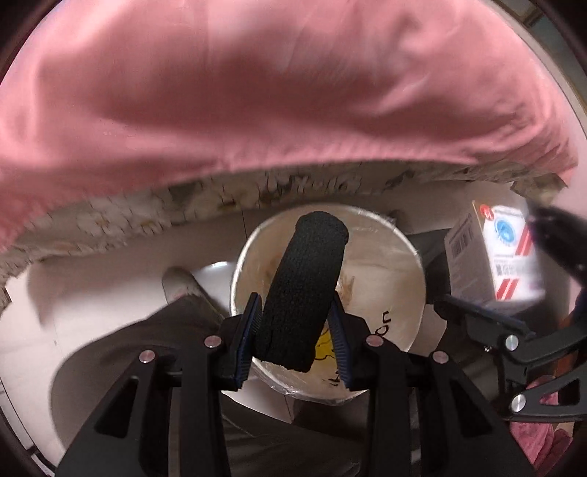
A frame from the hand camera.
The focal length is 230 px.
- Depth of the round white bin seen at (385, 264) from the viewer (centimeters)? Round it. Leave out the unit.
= 34
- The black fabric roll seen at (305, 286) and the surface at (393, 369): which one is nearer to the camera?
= surface at (393, 369)
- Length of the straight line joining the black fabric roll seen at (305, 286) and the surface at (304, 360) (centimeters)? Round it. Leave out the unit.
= 3
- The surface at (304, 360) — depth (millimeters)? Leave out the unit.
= 87
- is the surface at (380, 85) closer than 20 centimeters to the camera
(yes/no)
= Yes
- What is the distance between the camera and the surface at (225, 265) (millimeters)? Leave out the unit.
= 510
